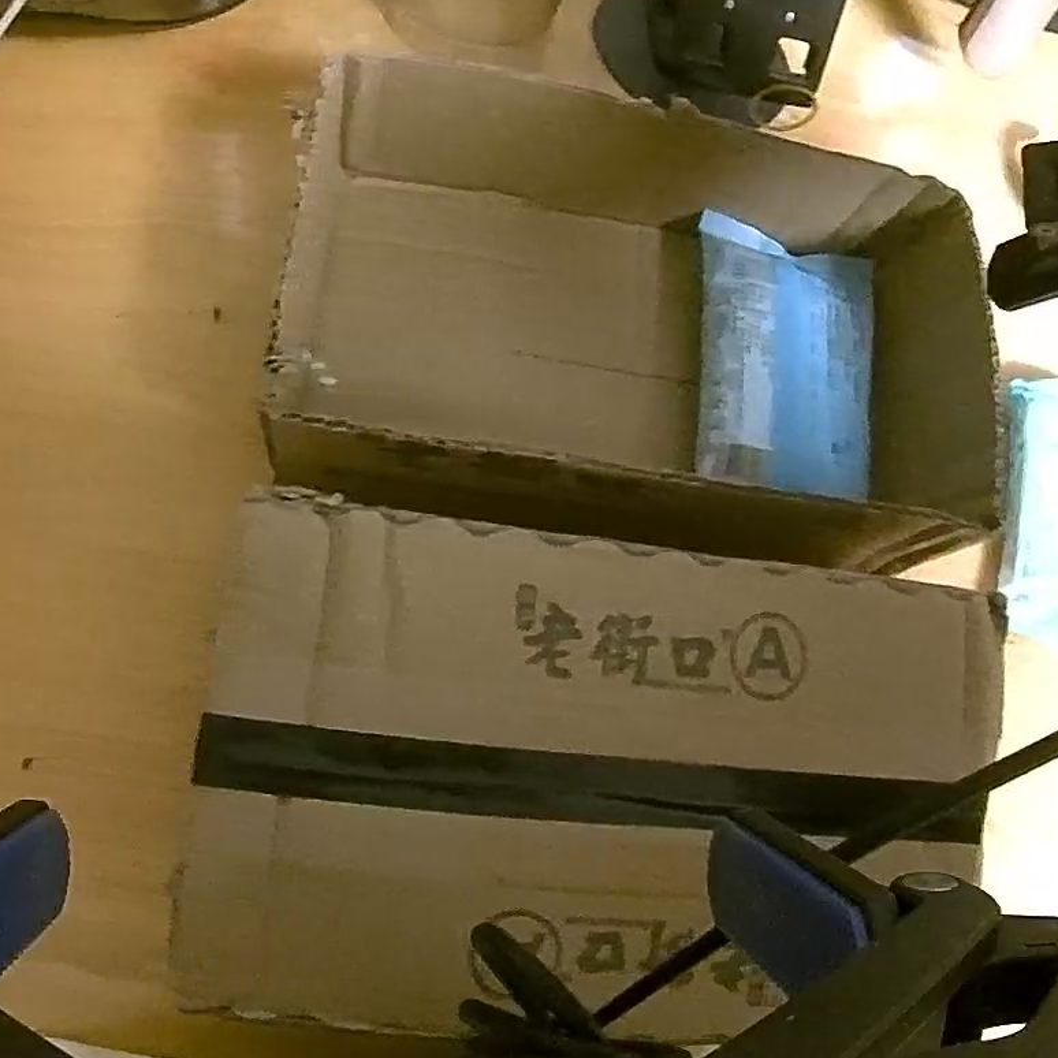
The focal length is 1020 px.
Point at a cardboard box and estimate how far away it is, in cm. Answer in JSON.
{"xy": [458, 723], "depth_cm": 25.0}
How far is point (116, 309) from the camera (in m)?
0.351
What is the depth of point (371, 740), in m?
0.247
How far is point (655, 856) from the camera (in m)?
0.248
